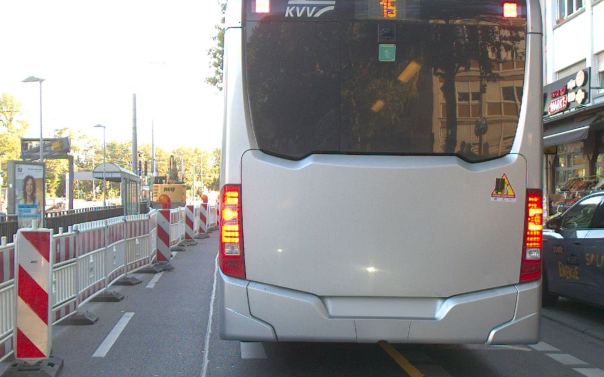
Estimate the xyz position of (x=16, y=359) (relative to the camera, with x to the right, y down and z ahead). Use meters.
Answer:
(-2.38, 1.36, 6.99)

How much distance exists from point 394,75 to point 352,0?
62cm

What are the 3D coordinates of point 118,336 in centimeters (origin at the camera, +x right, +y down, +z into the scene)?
(-192, 148, 878)

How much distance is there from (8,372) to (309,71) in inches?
133

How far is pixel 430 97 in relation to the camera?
20.5ft

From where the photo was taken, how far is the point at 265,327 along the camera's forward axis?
245 inches

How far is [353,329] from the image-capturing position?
6.26 m

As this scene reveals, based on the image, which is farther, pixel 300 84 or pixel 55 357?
pixel 55 357

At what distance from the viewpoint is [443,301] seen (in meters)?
6.32

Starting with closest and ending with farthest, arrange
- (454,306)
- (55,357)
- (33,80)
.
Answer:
(454,306) < (55,357) < (33,80)

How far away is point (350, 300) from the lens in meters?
6.31

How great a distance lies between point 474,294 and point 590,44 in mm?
22284

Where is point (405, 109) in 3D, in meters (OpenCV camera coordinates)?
(0.78, -0.57, 6.30)

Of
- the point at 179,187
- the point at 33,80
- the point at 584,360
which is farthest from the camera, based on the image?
the point at 179,187

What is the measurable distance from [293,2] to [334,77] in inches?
24.1

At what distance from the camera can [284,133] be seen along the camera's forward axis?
626 cm

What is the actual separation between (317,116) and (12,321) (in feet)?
10.5

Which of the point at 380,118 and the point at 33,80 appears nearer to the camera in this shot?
the point at 380,118

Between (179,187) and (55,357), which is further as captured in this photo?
(179,187)

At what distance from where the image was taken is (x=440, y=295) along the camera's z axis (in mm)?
6301

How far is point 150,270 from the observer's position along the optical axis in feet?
53.9

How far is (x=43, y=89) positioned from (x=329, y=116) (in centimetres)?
1935

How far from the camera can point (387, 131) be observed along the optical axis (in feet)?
20.8
